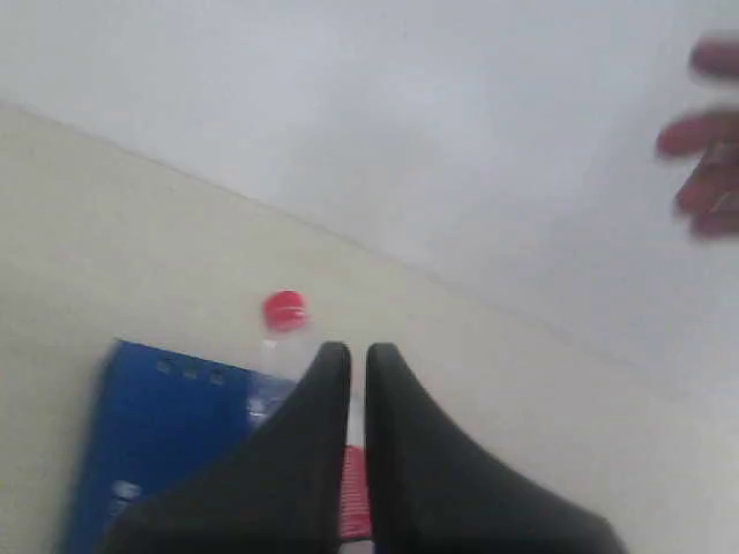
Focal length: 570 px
Find the real distance, not the image one, between the spot at column 477, row 431 and the spot at column 597, row 281.
=> 38.7 cm
How far from the spot at column 640, row 528 is the spot at column 67, row 519?
=> 52.4 cm
what depth is the spot at column 619, row 254 at
=> 82.1 cm
how far is the spot at column 509, row 162 from the spot at column 619, row 254 in real life
=> 22.3 cm
Which is the closer of the two, the spot at column 640, row 528 or the spot at column 597, row 281?
=> The spot at column 640, row 528
What's the camera's distance to the spot at column 477, row 431?
=> 56.3 cm
